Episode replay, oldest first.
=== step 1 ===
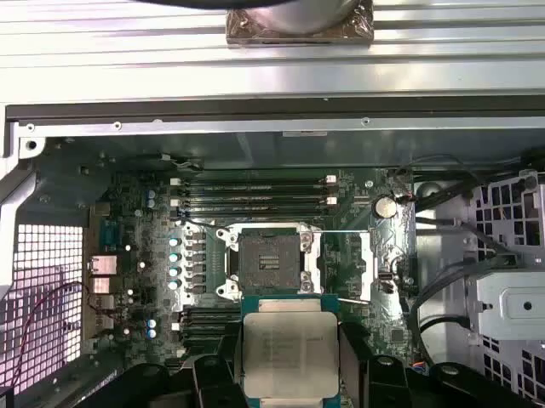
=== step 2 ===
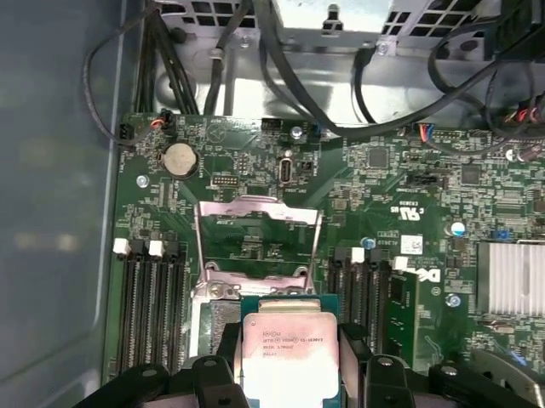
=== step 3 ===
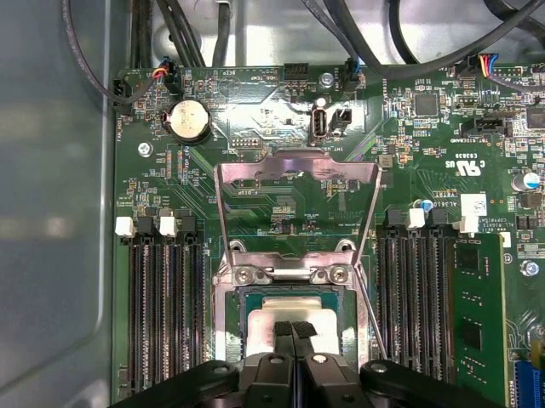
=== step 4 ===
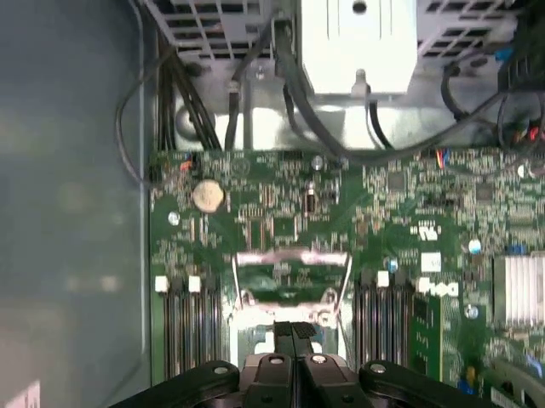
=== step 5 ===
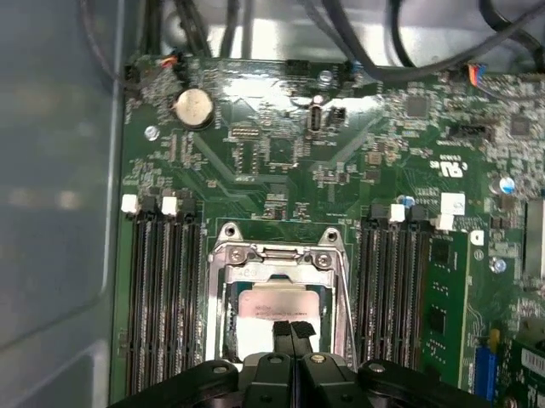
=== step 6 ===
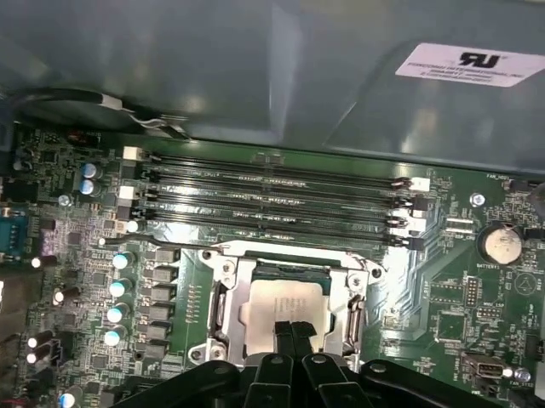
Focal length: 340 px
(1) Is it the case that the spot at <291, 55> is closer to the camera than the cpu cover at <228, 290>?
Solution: Yes
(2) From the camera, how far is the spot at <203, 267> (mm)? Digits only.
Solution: 186
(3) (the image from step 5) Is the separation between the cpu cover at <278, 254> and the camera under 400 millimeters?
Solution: Yes
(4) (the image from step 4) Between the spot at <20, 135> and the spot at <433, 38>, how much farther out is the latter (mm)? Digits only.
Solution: 89
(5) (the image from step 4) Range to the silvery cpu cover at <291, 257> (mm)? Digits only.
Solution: 220
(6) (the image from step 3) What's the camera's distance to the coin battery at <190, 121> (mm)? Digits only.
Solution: 169
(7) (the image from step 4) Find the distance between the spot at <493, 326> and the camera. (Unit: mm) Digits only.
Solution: 220
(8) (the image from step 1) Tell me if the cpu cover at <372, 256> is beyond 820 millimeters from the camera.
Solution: No
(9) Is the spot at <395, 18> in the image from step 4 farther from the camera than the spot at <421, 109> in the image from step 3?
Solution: No
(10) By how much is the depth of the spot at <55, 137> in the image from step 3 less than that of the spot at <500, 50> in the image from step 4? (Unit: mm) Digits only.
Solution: 76
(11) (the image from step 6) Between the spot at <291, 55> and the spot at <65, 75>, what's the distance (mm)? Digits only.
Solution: 88
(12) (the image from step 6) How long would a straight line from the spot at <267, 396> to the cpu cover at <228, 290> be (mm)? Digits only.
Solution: 98
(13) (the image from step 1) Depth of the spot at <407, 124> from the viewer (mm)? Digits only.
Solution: 185
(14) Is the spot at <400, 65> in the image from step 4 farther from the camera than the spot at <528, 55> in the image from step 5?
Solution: No
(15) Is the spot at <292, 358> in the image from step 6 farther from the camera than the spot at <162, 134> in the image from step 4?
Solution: No
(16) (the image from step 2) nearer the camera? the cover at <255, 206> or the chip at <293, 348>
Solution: chip
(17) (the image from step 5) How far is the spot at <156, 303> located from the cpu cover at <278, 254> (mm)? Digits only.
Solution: 72
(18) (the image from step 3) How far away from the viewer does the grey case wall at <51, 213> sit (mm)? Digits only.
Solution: 129
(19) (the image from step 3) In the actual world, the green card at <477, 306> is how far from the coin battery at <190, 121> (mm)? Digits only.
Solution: 159
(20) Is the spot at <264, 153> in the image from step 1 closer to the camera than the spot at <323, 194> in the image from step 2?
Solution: No
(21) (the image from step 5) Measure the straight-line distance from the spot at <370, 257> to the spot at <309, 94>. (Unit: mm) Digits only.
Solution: 95
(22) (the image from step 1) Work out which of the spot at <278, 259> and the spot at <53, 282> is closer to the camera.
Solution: spot at <53, 282>
